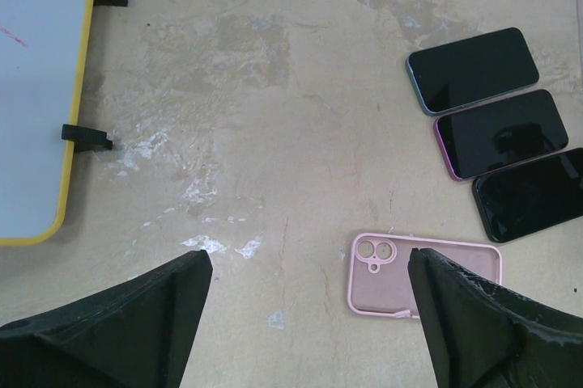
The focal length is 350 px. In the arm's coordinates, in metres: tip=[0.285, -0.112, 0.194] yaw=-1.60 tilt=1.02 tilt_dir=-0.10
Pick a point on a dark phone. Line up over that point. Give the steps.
Dark phone: at (530, 197)
Going straight down, the gripper lands at: (298, 260)
Error right in the image ≈ 0.238 m
Error up in the image ≈ 0.065 m
Image right, in the arm's axes = (cos(yaw), sin(yaw)) = (cos(-1.60), sin(-1.60)) = (-0.029, -1.000)
Image up, in the arm's axes = (-sin(yaw), cos(yaw)) = (1.000, -0.029)
Move = error right × image right + error up × image up = 0.238 × (-0.029, -1.000) + 0.065 × (1.000, -0.029) = (0.058, -0.240) m
Target = tip + move = (0.285, -0.112) + (0.058, -0.240) = (0.343, -0.352) m
Length of the move = √(0.058² + (-0.240)²) = 0.247 m
Lined up before the move (within 0.02 m)? 0.247 ≥ 0.02, so no
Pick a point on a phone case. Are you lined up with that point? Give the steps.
Phone case: at (380, 297)
Going straight down, the gripper lands at: (298, 260)
Error right in the image ≈ 0.078 m
Error up in the image ≈ -0.034 m
Image right, in the arm's axes = (cos(yaw), sin(yaw)) = (cos(-1.60), sin(-1.60)) = (-0.029, -1.000)
Image up, in the arm's axes = (-sin(yaw), cos(yaw)) = (1.000, -0.029)
Move = error right × image right + error up × image up = 0.078 × (-0.029, -1.000) + (-0.034) × (1.000, -0.029) = (-0.036, -0.077) m
Target = tip + move = (0.285, -0.112) + (-0.036, -0.077) = (0.249, -0.189) m
Length of the move = √((-0.036)² + (-0.077)²) = 0.085 m
Lined up (within 0.02 m)? 0.085 ≥ 0.02, so no
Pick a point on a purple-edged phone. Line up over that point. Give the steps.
Purple-edged phone: at (509, 131)
Going straight down, the gripper lands at: (298, 260)
Error right in the image ≈ 0.219 m
Error up in the image ≈ 0.135 m
Image right, in the arm's axes = (cos(yaw), sin(yaw)) = (cos(-1.60), sin(-1.60)) = (-0.029, -1.000)
Image up, in the arm's axes = (-sin(yaw), cos(yaw)) = (1.000, -0.029)
Move = error right × image right + error up × image up = 0.219 × (-0.029, -1.000) + 0.135 × (1.000, -0.029) = (0.129, -0.223) m
Target = tip + move = (0.285, -0.112) + (0.129, -0.223) = (0.414, -0.335) m
Length of the move = √(0.129² + (-0.223)²) = 0.258 m
Lined up before the move (within 0.02 m)? 0.258 ≥ 0.02, so no
